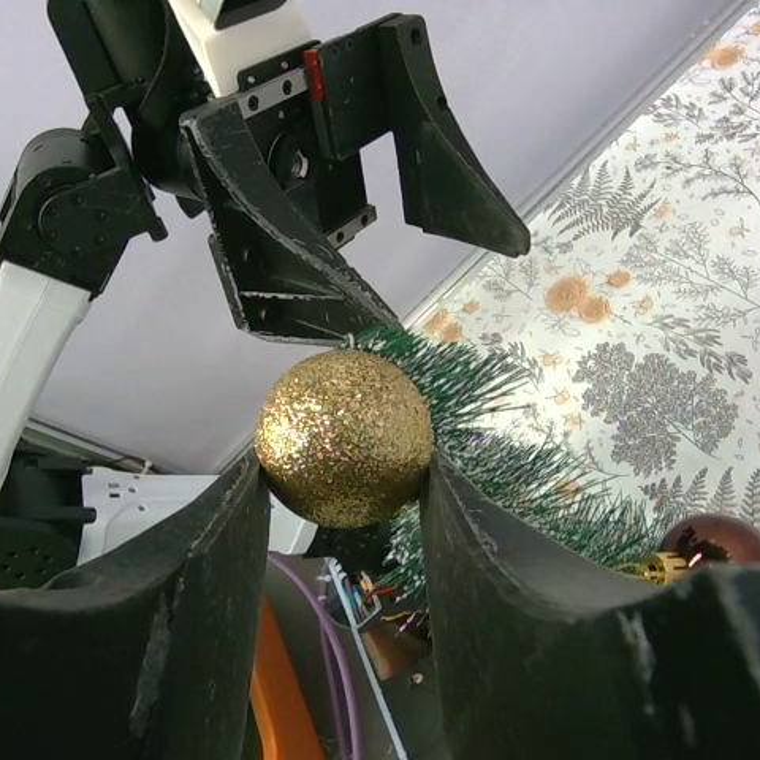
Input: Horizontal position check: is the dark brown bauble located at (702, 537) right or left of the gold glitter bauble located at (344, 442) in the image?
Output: Right.
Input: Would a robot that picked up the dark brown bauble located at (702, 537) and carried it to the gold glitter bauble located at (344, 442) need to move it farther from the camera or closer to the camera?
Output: Closer.
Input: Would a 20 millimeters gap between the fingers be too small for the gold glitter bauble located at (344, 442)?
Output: Yes.
